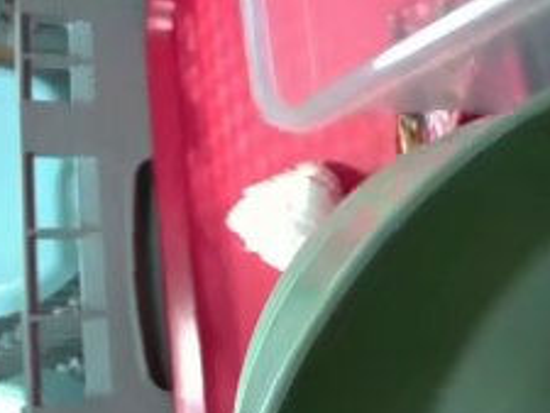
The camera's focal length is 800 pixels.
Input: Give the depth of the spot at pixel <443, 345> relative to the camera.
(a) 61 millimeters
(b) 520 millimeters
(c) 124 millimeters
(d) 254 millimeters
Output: c
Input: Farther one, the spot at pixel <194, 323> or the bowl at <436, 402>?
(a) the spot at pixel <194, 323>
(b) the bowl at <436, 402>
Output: a
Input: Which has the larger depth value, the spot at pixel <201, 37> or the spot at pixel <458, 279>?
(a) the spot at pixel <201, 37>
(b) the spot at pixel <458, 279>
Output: a
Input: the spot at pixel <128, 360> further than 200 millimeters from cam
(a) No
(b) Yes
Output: b
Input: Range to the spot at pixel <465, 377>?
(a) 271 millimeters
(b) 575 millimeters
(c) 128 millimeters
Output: c
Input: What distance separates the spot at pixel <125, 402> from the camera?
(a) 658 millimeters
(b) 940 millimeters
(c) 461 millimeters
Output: c
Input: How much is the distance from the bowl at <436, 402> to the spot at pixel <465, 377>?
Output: 6 millimeters
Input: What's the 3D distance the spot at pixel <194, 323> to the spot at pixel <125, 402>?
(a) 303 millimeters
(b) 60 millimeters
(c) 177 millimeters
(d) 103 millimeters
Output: b
